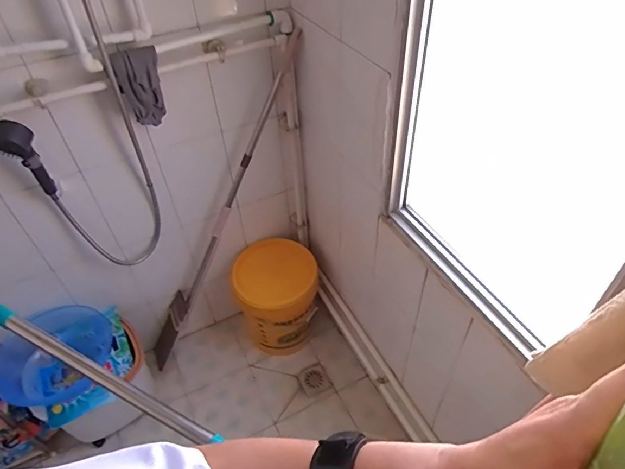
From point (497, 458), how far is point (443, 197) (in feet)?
2.707

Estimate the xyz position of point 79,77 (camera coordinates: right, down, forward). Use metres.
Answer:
(-0.484, -0.325, 0.899)

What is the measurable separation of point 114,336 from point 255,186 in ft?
2.097

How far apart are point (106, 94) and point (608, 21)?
0.984 m

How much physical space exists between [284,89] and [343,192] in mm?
390

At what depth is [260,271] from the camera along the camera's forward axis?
141.5 centimetres

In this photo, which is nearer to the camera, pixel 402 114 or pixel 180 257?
pixel 402 114

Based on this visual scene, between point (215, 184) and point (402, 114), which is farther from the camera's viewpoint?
point (215, 184)

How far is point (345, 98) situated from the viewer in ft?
4.069

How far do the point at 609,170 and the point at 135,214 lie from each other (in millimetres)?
1159

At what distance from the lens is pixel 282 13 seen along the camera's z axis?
1121mm

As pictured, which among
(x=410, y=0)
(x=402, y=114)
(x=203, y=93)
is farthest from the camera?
(x=203, y=93)

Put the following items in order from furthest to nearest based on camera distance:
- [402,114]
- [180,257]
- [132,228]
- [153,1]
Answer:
[180,257], [132,228], [153,1], [402,114]

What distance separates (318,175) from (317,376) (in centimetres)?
76.4

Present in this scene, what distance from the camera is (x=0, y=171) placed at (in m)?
0.910

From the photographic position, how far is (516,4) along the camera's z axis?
2.524ft

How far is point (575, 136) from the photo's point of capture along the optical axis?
897mm

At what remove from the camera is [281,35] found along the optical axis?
1.131m

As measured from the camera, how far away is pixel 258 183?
4.530ft

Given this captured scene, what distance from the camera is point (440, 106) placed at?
2.878 ft

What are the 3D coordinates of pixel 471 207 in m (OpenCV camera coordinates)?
(0.371, -0.063, 1.008)

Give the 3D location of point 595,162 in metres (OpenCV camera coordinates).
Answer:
(0.588, -0.150, 0.898)

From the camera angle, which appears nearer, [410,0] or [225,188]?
[410,0]
